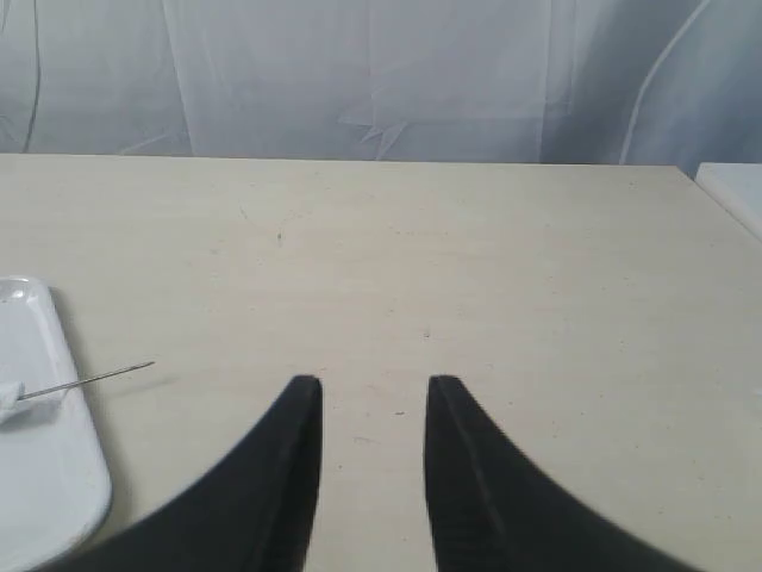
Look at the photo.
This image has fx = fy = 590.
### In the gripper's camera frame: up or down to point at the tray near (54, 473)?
down

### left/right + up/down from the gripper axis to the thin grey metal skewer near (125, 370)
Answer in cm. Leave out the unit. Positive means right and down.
-16.2, 12.9

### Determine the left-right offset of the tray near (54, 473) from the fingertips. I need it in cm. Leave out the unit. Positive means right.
-17.2

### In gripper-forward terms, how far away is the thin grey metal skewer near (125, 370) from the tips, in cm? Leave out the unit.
23.7

